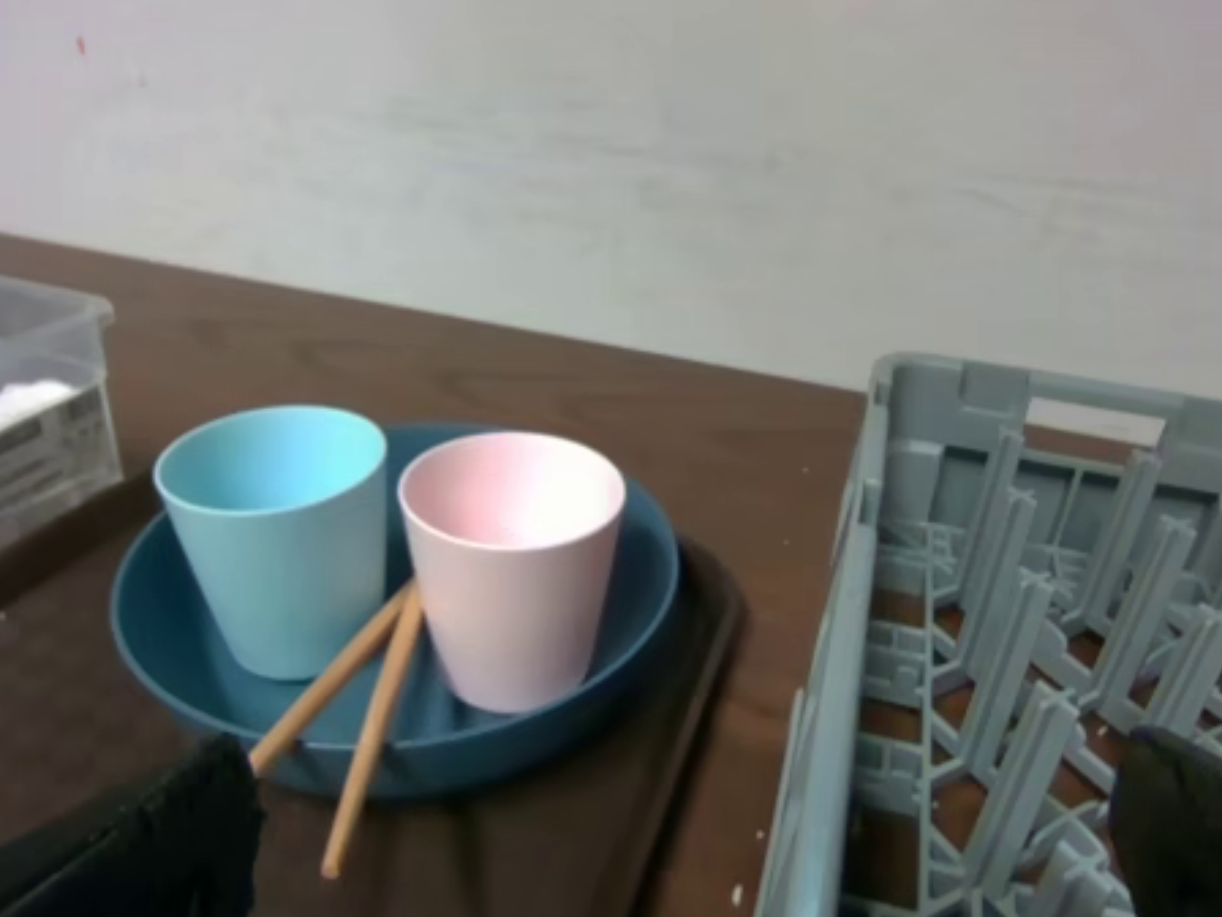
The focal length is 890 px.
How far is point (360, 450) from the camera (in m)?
0.32
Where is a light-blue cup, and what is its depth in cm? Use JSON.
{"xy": [270, 477], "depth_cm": 33.2}
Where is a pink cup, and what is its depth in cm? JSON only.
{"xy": [513, 493], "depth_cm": 32.8}
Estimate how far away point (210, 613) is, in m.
0.33
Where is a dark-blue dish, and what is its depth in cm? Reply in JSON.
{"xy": [464, 746], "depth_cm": 26.6}
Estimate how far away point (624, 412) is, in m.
0.55
